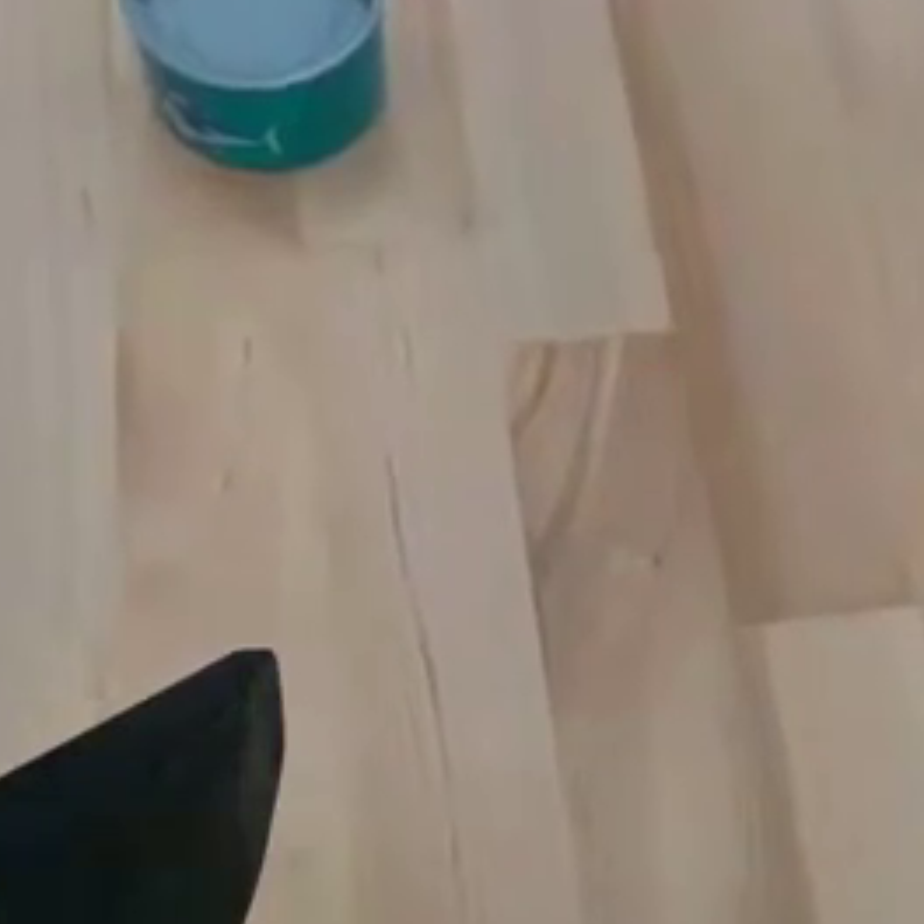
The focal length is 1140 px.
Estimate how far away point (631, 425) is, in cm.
28.2
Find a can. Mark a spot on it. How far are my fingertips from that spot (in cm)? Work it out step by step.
Where the fingertips would meet: at (667, 693), depth ≈ 10.9 cm
Can: at (253, 22), depth ≈ 27.9 cm
Ahead = object depth - fingertip depth = 27.9 - 10.9 = 17.0 cm
Right of the fingertips ≈ -8.5 cm
Down from the fingertips ≈ -13.6 cm
Straight-line distance = √(ahead² + right² + down²) = √(17.0² + (-8.5)² + (-13.6)²) = 23.4 cm
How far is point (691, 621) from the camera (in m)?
0.266
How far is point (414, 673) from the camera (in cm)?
25.5
